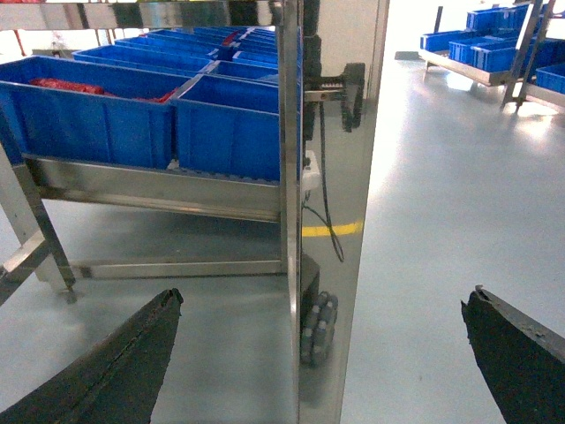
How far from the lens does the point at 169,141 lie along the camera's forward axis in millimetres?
862

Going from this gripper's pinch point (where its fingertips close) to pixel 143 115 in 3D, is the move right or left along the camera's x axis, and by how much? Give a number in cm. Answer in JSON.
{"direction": "left", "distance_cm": 34.1}

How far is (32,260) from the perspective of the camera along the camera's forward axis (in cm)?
74.1

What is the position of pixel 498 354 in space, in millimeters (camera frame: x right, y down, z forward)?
(51, 33, 85)

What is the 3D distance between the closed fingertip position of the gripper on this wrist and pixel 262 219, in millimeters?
807

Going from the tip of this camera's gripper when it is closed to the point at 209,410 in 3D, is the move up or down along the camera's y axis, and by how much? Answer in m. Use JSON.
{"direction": "down", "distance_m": 0.337}

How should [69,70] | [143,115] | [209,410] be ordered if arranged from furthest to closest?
1. [69,70]
2. [143,115]
3. [209,410]

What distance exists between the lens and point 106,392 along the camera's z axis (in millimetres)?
71

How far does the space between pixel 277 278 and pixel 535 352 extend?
917mm

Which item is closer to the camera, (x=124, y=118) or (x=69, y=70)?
(x=124, y=118)

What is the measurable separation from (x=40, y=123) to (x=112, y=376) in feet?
3.114

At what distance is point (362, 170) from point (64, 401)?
0.540 ft

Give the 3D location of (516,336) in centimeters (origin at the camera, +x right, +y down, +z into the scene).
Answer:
(5.1, 2.6, 7.8)

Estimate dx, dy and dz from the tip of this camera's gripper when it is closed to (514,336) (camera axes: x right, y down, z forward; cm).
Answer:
(4.2, 0.4, -2.2)

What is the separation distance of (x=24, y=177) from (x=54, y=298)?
34.2cm

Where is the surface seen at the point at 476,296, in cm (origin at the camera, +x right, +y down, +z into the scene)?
(5.1, 2.1, 9.6)

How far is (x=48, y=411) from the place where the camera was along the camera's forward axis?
0.203 ft

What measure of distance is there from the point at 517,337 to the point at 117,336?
0.296ft

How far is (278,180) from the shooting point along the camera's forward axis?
0.917m

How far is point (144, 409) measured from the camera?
3.33 inches

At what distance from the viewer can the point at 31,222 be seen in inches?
30.09

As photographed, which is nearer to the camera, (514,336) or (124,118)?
(514,336)

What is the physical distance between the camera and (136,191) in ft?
2.801

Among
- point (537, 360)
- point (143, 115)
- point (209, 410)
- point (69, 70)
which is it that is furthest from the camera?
point (69, 70)

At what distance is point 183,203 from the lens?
0.875m

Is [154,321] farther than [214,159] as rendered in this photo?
No

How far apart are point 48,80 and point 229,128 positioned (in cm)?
61.1
